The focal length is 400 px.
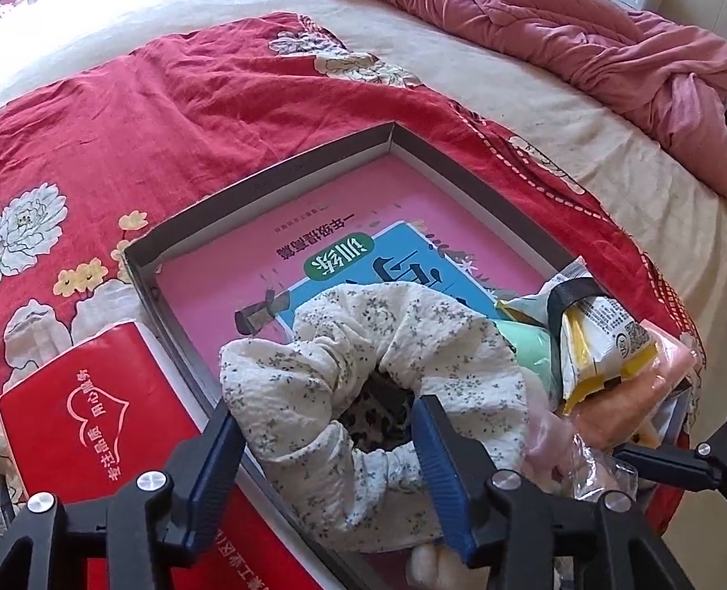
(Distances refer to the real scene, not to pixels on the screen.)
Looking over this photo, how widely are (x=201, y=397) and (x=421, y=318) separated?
10.4 centimetres

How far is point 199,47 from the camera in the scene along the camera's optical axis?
406 millimetres

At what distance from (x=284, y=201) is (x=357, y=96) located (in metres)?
0.148

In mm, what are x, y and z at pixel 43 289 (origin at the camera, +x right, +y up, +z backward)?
(-219, 5, -205)

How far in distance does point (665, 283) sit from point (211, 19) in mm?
708

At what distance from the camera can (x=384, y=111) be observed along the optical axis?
0.334m

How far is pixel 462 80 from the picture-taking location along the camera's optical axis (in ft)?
1.416

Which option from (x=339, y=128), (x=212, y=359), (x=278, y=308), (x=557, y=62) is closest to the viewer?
(x=212, y=359)

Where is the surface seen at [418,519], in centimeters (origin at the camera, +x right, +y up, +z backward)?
(1.9, -7.2, -11.2)

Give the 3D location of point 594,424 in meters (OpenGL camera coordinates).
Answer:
(0.115, -0.063, -0.163)

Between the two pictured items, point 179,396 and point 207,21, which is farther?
point 207,21

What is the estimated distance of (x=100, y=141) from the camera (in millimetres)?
299

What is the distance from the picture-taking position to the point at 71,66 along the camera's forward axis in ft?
1.318

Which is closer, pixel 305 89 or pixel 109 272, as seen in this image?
pixel 109 272

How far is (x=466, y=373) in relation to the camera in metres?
0.129

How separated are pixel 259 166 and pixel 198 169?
0.165 feet

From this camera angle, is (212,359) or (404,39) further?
(404,39)

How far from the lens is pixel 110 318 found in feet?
0.665

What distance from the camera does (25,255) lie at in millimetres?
221

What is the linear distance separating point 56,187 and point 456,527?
0.377m

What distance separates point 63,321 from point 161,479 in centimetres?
18.7

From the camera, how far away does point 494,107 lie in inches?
15.59

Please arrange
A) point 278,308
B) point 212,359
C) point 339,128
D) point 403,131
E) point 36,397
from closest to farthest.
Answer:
1. point 36,397
2. point 212,359
3. point 278,308
4. point 403,131
5. point 339,128
